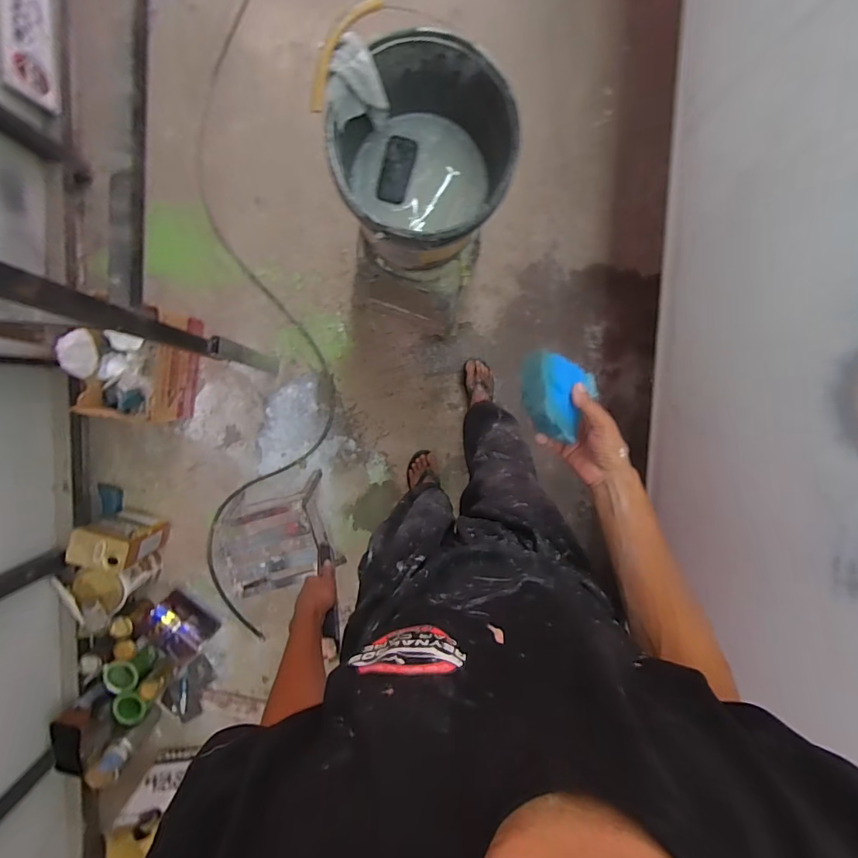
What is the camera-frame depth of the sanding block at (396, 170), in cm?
87.0
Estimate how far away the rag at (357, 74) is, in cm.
70.6
